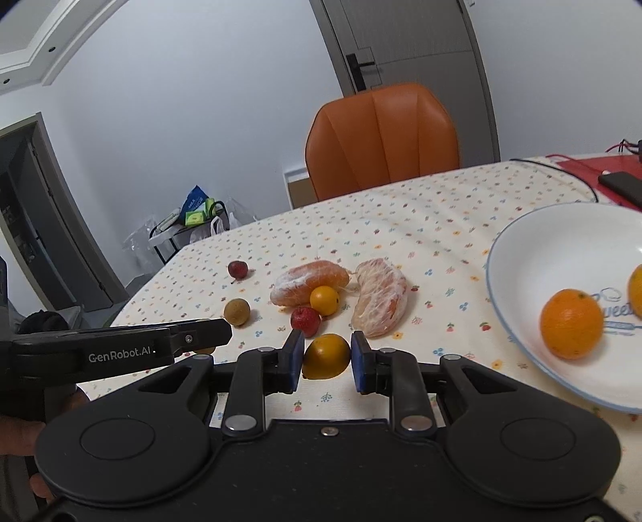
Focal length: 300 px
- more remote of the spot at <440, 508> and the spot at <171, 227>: The spot at <171, 227>
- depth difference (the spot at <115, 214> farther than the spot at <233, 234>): 161 centimetres
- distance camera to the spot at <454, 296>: 22 centimetres
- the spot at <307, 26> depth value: 135 centimetres
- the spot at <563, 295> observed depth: 14 centimetres
